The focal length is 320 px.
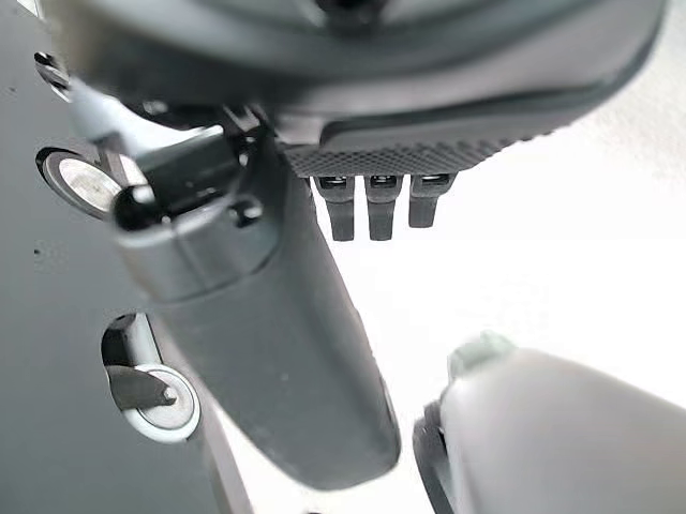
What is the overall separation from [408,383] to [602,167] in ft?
1.310

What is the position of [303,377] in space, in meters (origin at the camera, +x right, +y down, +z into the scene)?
(-0.009, 0.026, 0.076)

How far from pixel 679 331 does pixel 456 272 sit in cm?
26.0

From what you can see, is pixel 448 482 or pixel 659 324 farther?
pixel 659 324

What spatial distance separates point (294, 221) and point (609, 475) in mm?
129

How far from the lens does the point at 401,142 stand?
0.066m

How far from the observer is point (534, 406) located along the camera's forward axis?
0.125m

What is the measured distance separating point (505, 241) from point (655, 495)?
1.235ft

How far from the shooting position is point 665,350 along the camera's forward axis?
0.378 meters

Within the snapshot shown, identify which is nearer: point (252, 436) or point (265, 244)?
point (265, 244)

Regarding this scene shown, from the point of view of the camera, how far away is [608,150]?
0.441 meters

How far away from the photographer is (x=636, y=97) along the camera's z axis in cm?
44.1

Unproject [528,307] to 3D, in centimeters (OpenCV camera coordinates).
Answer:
(24.9, 5.5, 43.3)

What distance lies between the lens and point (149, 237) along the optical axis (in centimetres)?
5.3

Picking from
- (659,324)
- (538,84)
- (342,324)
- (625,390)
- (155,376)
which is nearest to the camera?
(538,84)

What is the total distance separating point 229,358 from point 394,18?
6.5 cm

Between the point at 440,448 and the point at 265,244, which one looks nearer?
the point at 265,244

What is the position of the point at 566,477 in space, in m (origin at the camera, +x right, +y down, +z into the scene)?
(0.071, 0.067, 0.102)

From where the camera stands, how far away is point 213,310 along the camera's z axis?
60 millimetres

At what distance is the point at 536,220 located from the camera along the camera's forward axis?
453 millimetres

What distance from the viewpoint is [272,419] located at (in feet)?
0.262

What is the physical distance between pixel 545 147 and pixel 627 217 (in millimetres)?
143

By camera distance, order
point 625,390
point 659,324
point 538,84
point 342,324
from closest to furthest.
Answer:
point 538,84 < point 342,324 < point 625,390 < point 659,324
